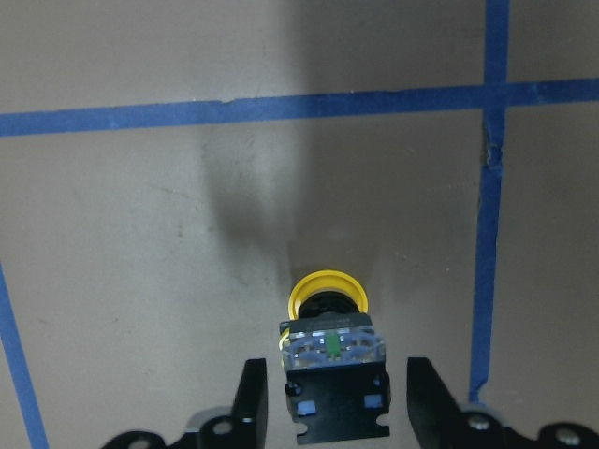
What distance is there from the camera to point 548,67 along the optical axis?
18.8 cm

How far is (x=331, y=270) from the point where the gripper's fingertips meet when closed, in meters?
0.063

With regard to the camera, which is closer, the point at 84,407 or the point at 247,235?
the point at 247,235

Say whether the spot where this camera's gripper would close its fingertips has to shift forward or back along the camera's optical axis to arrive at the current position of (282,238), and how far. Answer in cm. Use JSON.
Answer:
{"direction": "forward", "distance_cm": 4.8}

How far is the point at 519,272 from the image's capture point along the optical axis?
0.214 m

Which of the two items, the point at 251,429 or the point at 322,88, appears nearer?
the point at 251,429

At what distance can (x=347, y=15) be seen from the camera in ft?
0.597

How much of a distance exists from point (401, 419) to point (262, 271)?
0.114 m

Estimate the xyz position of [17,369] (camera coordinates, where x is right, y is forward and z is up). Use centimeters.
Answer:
(-14.9, 22.6, -7.5)

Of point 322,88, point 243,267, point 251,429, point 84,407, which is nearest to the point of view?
point 251,429

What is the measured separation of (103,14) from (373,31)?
0.114m

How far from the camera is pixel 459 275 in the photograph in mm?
214

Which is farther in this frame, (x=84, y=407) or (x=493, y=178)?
(x=84, y=407)

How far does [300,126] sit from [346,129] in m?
0.021

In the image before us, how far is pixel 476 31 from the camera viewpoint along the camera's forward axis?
0.603 feet

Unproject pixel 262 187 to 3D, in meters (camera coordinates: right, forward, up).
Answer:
(-0.018, 0.202, 0.018)

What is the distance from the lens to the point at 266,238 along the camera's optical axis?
208mm

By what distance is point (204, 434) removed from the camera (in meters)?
0.108

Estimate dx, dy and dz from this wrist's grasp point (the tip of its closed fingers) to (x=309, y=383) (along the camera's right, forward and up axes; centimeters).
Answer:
(-1.0, -1.6, 0.5)

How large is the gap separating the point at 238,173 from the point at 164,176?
34mm

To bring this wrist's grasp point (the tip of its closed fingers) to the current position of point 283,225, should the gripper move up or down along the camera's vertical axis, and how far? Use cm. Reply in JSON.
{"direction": "up", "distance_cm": 5.8}

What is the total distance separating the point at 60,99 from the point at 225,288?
0.113 m

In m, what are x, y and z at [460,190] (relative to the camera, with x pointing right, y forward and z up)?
(0.074, 0.202, 0.017)

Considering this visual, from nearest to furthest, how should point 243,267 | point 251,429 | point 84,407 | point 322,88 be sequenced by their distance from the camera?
point 251,429, point 322,88, point 243,267, point 84,407

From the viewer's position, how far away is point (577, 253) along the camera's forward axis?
211mm

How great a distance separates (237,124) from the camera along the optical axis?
0.636ft

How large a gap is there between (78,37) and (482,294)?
22.0 cm
